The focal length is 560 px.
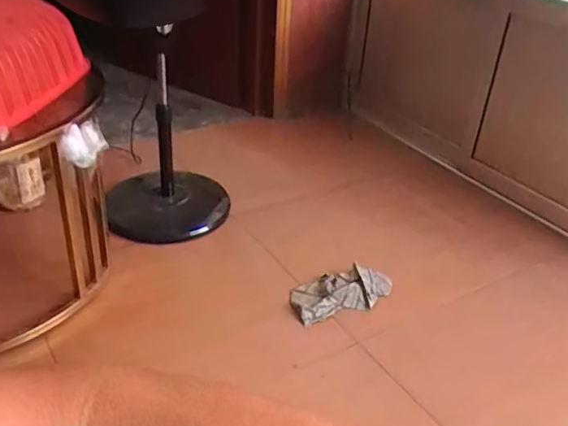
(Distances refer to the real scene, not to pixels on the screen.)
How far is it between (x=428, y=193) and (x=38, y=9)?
1.400 metres

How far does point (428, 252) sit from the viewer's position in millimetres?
1785

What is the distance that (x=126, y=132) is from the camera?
2.126 meters

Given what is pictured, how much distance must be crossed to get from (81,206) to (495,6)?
1.345 metres

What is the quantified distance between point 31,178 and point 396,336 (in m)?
0.982

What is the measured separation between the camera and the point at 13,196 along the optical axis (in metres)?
1.522

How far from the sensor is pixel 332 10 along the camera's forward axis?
2.357 meters

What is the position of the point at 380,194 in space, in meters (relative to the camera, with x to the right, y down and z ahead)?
(0.335, -0.063, 1.959)

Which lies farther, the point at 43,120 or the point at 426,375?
the point at 426,375

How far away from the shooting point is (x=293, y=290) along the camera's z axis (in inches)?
53.77

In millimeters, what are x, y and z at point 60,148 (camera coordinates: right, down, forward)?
(-417, -120, 1044)

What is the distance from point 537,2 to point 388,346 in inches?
41.47

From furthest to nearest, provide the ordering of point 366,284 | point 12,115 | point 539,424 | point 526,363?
point 366,284 > point 526,363 > point 539,424 > point 12,115

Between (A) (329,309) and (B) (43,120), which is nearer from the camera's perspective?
(B) (43,120)

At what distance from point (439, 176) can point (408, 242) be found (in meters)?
0.313

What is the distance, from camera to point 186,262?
4.530ft

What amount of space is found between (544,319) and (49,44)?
1.233 metres

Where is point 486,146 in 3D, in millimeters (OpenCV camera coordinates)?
(656, -215, 1846)

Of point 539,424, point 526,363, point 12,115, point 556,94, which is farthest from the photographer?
point 556,94

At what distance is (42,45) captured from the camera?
39.80 inches

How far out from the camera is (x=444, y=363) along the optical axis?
122.7 centimetres

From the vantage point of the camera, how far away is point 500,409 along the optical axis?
3.761ft

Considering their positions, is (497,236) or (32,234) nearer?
(32,234)
